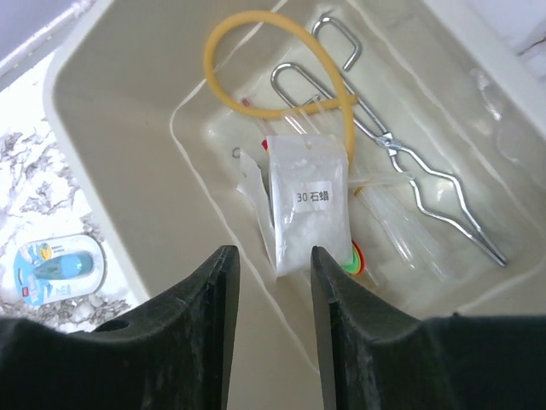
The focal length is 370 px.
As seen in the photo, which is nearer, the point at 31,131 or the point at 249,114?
the point at 249,114

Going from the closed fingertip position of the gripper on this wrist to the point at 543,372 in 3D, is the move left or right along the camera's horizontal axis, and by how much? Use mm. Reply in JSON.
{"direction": "right", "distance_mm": 22}

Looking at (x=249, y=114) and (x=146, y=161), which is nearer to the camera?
(x=146, y=161)

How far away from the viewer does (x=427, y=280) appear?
27.5cm

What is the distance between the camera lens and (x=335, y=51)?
1.003ft

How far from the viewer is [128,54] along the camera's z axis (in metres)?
0.252

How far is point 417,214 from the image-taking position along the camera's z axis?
0.912 feet

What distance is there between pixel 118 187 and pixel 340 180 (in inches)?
5.90

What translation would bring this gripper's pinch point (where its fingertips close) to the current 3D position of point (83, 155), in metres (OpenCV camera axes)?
(-0.119, -0.050, 0.085)

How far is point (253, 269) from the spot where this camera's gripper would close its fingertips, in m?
0.149

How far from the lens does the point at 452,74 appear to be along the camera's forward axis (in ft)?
0.887

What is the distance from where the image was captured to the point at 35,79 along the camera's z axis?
1.580 feet

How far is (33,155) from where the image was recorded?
0.483 metres

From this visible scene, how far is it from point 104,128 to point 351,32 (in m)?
0.205

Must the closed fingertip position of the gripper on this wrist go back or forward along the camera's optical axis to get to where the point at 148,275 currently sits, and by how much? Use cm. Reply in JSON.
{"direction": "forward", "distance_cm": 6.8}

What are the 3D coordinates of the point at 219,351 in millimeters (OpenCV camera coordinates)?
(-15, 42, 107)

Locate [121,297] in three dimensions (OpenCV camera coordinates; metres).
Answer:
(-0.168, 0.103, 0.416)

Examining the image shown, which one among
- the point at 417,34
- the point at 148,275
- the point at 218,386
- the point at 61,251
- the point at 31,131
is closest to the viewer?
the point at 218,386

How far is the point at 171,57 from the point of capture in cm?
27.4

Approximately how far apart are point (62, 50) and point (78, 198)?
24.9 cm

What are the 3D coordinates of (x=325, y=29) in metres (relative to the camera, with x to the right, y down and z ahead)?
(0.044, -0.147, 0.309)

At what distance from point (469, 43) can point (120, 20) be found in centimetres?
20.1

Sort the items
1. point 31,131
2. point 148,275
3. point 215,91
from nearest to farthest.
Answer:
1. point 148,275
2. point 215,91
3. point 31,131

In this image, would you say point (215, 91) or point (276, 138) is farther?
point (215, 91)

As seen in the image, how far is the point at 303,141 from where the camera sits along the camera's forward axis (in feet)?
0.849

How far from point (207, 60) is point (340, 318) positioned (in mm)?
260

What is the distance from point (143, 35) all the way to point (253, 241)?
0.173 m
